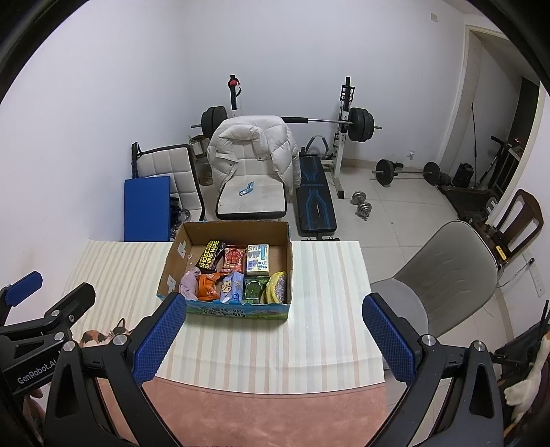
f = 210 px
<question>How much deeper does pixel x=389, y=76 sit in the image than pixel x=130, y=365?</question>
<answer>Roughly 136.8 centimetres.</answer>
<question>What's the distance from my viewpoint to pixel x=409, y=81?</question>
<answer>Roughly 140.9 centimetres.</answer>
<question>What is the depth value of pixel x=267, y=96?</question>
<answer>Roughly 169.7 centimetres.</answer>
<question>Need depth of pixel x=337, y=339 from the camera.</question>
<answer>Roughly 48.4 centimetres.</answer>
<question>What's the distance from my viewpoint to pixel x=91, y=209?</question>
<answer>Roughly 73.1 centimetres.</answer>
<question>Pixel x=306, y=406 from pixel x=409, y=81, distance?</question>
<answer>Roughly 257.7 centimetres.</answer>
